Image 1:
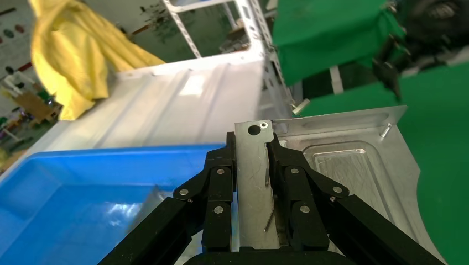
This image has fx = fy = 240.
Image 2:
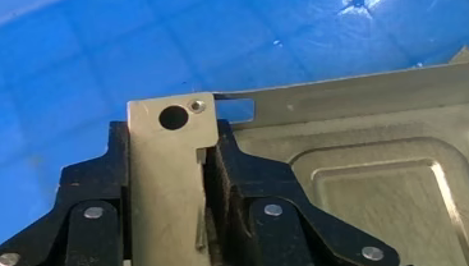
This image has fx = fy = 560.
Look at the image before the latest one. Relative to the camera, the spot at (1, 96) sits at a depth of 4.0 m.
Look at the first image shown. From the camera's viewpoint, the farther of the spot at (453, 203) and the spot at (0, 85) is the spot at (0, 85).
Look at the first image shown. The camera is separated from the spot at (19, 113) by 4.2 m.
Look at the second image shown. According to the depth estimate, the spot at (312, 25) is 0.3 m from the camera.
